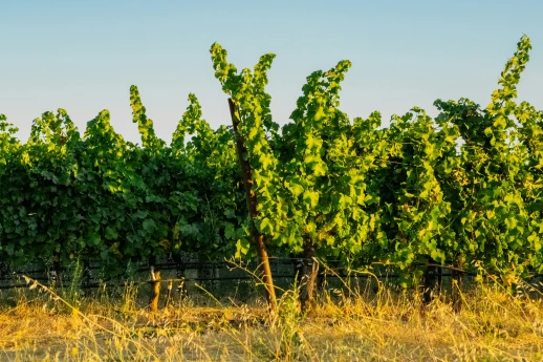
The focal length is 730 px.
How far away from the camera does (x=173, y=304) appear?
1002 cm

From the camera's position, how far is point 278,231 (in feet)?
26.7

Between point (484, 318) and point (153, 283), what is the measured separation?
438 centimetres

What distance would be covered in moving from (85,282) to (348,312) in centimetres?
409

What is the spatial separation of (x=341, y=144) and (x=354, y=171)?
0.44 m

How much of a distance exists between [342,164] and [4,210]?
14.2ft

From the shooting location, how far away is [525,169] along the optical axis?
30.9 feet

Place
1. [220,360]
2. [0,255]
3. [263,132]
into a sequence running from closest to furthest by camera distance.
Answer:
[220,360] < [263,132] < [0,255]

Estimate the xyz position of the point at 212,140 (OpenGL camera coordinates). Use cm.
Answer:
(-97, 67, -1202)

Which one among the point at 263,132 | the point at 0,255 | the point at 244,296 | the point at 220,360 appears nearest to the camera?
the point at 220,360

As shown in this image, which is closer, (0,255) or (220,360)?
(220,360)

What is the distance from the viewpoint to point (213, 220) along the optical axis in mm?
9946

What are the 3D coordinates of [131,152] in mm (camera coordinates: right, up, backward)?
(-1924, 389, -10037)

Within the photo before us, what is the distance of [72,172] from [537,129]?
234 inches

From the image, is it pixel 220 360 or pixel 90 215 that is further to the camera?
pixel 90 215

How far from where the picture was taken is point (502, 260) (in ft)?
30.2

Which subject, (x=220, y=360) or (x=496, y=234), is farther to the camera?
(x=496, y=234)

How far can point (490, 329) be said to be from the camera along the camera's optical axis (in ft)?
23.4

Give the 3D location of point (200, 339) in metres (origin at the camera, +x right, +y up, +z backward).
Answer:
(-0.68, -1.52, -7.07)

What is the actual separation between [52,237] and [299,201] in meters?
3.34

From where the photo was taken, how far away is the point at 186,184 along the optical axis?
10.1 m

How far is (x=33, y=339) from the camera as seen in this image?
7467mm

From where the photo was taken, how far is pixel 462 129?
30.4 feet
